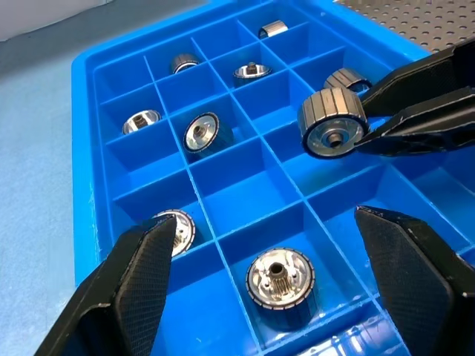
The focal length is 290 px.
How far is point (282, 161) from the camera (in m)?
0.225
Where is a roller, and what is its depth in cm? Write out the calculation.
Position in the image: (280, 279)
Edges: (276, 248), (286, 330)
Size in the image = sqrt((286 - 276)^2 + (330 - 248)^2) = 83 px
Physical size ≈ 4.5 cm
Distance = focal length * physical size / size in the image = 290 * 4.5 / 83 = 15.7 cm
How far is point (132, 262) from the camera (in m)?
0.071
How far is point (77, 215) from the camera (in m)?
0.166
